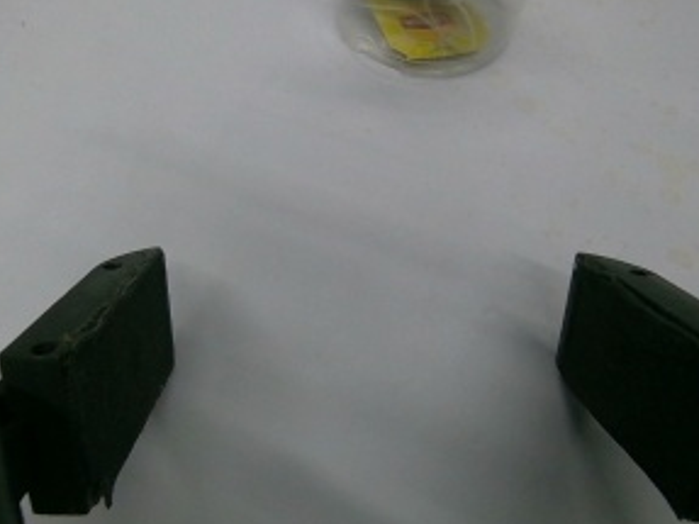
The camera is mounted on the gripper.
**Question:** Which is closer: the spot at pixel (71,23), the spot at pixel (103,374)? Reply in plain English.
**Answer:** The spot at pixel (103,374), I think.

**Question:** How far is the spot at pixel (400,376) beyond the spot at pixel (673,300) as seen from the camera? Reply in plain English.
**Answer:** Around 26 millimetres deeper.

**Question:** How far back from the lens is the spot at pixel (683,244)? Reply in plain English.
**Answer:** Somewhere near 120 millimetres.

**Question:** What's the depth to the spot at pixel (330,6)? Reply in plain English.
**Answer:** Roughly 152 millimetres.

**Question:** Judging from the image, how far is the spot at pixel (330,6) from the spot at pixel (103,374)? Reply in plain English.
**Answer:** Best guess: 127 millimetres.

